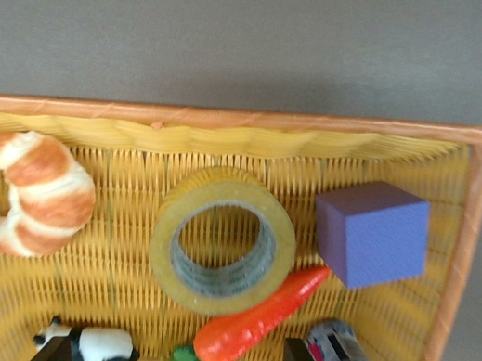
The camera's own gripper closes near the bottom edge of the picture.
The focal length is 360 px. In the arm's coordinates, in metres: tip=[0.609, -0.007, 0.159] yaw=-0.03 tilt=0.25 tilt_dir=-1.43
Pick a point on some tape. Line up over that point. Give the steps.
Tape: pixel (222, 239)
Going straight down, the gripper lands at: (179, 244)
Error right in the image ≈ 0.038 m
Error up in the image ≈ -0.009 m
Image right, in the arm's axes = (cos(yaw), sin(yaw)) = (cos(-0.03), sin(-0.03)) = (1.000, -0.030)
Image up, in the arm's axes = (-sin(yaw), cos(yaw)) = (0.030, 1.000)
Move = error right · image right + error up · image up = 0.038 · (1.000, -0.030) + (-0.009) · (0.030, 1.000) = (0.038, -0.010) m
Goal = tip + move = (0.609, -0.007) + (0.038, -0.010) = (0.647, -0.017) m
Distance to move = √(0.038² + (-0.010)²) = 0.039 m
Lined up to begin with (within 0.02 m)? 0.039 ≥ 0.02, so no
